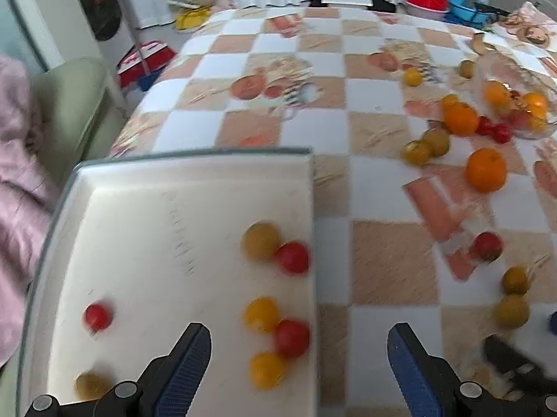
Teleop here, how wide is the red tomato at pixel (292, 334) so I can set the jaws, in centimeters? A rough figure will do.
2 centimeters
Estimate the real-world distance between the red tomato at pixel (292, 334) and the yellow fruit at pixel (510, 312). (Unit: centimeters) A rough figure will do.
15 centimeters
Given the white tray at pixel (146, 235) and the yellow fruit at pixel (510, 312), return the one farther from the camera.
the white tray
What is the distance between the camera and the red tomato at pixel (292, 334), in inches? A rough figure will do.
7 inches
